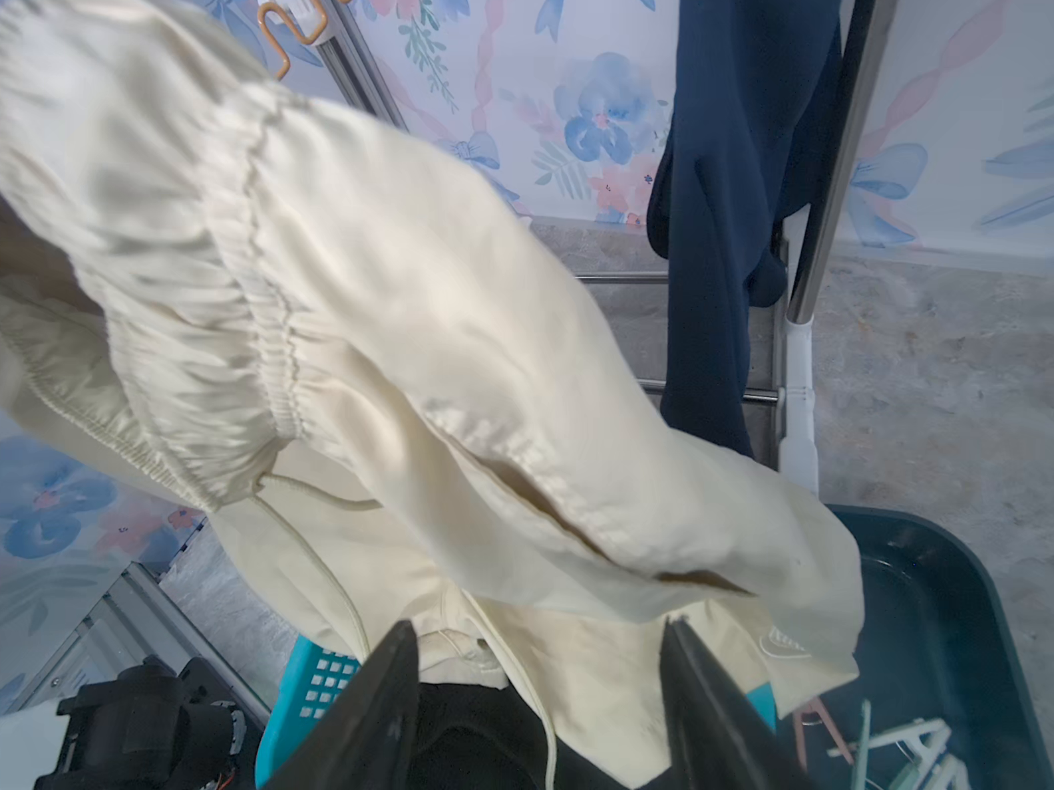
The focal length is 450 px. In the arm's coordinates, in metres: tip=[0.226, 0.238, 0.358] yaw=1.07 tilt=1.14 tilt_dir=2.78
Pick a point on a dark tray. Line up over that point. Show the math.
Dark tray: at (937, 661)
Going straight down, the gripper lands at: (670, 734)
Gap right in the image ≈ 0.203 m
Gap up in the image ≈ 0.042 m
Image right, in the arm's axes = (cos(yaw), sin(yaw)) = (cos(1.07), sin(1.07)) = (0.480, 0.877)
Image up, in the arm's axes = (-sin(yaw), cos(yaw)) = (-0.877, 0.480)
Move = gap right * image right + gap up * image up = 0.203 * (0.480, 0.877) + 0.042 * (-0.877, 0.480) = (0.061, 0.198) m
Target = tip + move = (0.226, 0.238) + (0.061, 0.198) = (0.287, 0.436) m
Length of the move = sqrt(0.061^2 + 0.198^2) = 0.207 m
Lined up before the move (within 0.02 m)? 0.207 >= 0.02, so no
